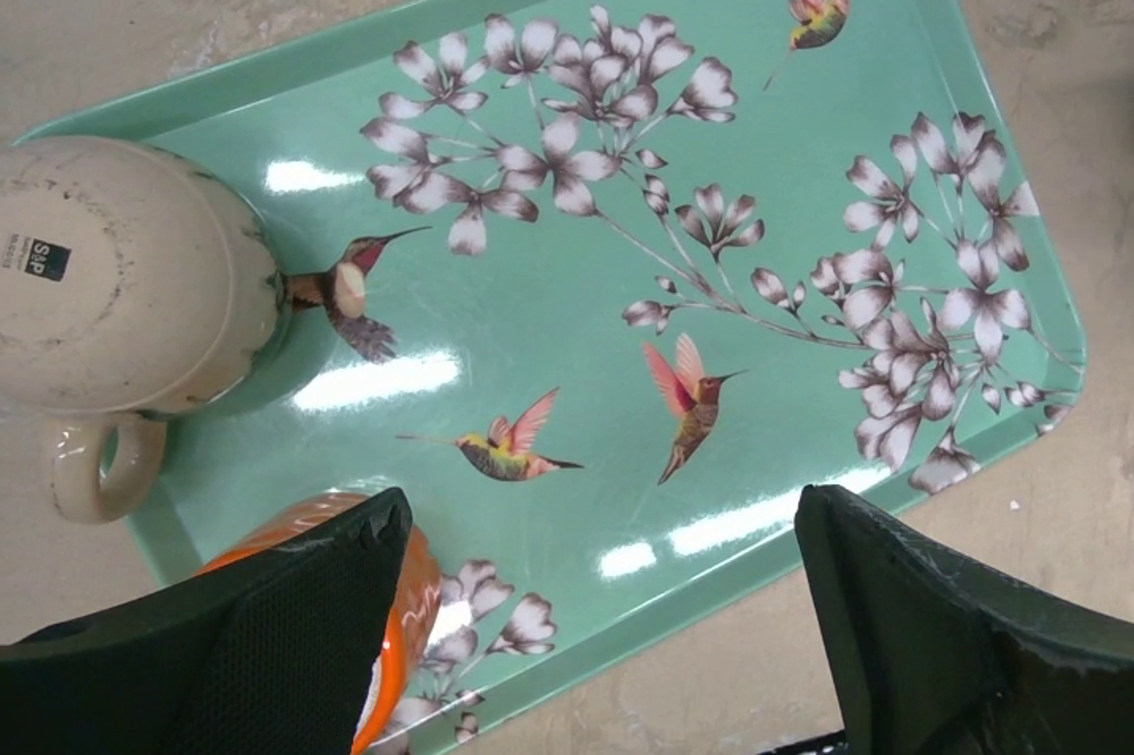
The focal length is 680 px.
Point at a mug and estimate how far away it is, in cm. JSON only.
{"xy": [127, 285], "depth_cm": 20.7}
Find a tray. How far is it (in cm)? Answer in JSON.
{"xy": [705, 225], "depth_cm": 33.3}
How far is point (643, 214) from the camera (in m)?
0.327
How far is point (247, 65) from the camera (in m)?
0.285
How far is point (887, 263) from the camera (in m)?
0.352
